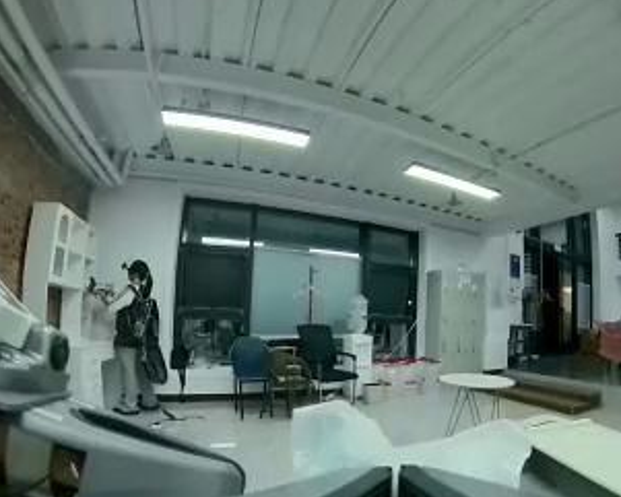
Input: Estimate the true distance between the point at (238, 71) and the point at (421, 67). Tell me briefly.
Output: The point at (421, 67) lies at a distance from the point at (238, 71) of about 1.300 m.
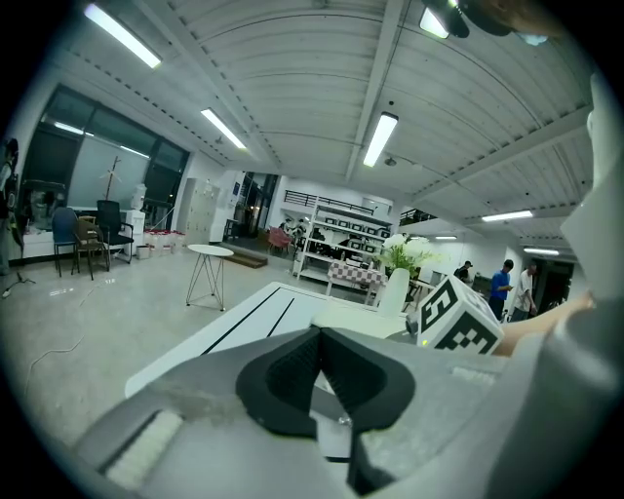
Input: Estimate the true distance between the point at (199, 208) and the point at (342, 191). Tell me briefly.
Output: The point at (342, 191) lies at a distance from the point at (199, 208) of about 4.004 m.
